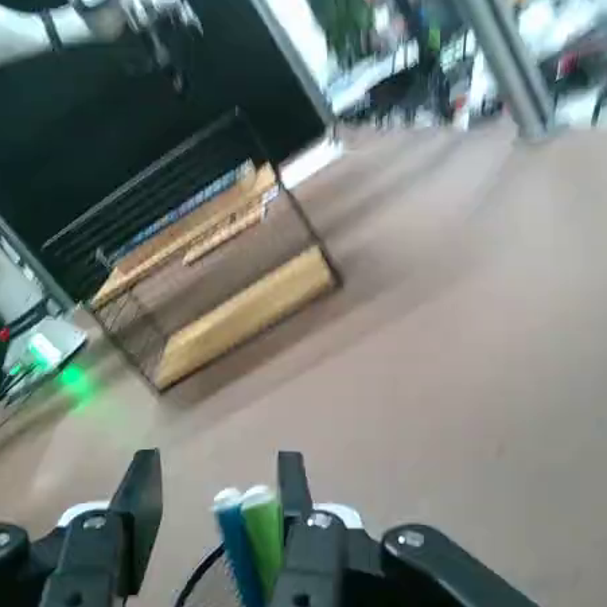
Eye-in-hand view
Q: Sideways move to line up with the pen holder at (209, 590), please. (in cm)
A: Left 1.9 centimeters
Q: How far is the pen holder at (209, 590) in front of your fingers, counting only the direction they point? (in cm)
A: 18.6 centimeters
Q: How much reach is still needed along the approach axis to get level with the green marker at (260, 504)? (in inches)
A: 2.5 inches
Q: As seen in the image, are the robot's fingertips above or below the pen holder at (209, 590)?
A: Above
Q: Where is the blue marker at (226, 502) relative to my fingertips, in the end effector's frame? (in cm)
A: Left 0.1 centimeters; down 5.0 centimeters; forward 7.3 centimeters
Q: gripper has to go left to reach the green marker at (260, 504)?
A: No
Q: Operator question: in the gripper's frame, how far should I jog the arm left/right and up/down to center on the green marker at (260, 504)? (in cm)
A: Right 1.4 centimeters; down 4.6 centimeters
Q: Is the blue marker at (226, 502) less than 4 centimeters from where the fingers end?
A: No
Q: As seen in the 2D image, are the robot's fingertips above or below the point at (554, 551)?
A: Above
